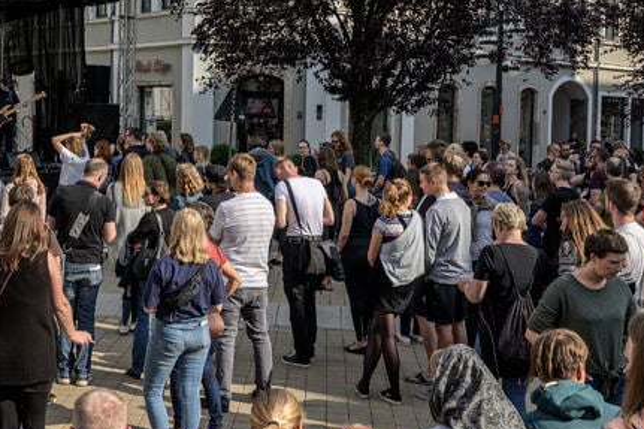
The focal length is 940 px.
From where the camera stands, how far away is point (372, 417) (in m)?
7.11

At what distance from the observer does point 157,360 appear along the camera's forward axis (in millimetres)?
5738

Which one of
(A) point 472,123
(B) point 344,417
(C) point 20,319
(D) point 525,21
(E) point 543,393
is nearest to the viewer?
(E) point 543,393

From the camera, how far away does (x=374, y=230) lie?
7628 mm

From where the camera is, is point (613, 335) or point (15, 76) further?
point (15, 76)

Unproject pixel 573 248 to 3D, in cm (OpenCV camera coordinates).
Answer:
(159, 21, 629)

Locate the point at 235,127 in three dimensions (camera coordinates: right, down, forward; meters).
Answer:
(-2.42, -2.41, 25.95)

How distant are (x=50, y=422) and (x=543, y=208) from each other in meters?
4.46

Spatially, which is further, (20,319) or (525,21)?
(525,21)

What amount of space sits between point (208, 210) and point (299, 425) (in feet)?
13.6

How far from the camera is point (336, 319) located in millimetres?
10723

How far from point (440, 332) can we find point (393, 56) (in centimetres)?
1098

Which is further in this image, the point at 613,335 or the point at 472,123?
the point at 472,123

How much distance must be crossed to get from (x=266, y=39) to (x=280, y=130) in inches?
324

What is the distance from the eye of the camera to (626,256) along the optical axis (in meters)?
5.46

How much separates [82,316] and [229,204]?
1837mm

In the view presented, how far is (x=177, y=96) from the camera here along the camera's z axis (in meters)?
26.3

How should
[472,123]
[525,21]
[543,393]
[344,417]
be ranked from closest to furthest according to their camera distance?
1. [543,393]
2. [344,417]
3. [525,21]
4. [472,123]

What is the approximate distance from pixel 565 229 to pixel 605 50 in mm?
31299

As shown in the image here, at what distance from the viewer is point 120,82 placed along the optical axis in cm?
1831

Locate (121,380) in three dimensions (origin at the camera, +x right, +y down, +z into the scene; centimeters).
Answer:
(-168, 139, 785)

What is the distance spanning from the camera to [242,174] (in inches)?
284

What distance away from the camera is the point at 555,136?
35.6m
